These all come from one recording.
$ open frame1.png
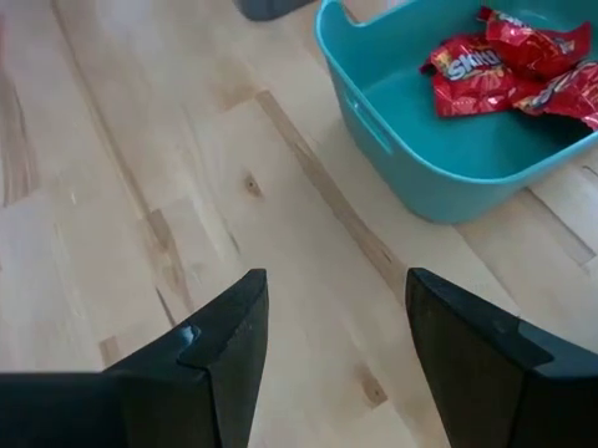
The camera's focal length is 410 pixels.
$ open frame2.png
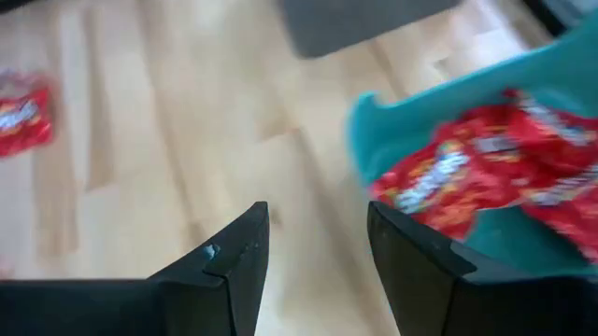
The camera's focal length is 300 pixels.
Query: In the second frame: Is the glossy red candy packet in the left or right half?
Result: left
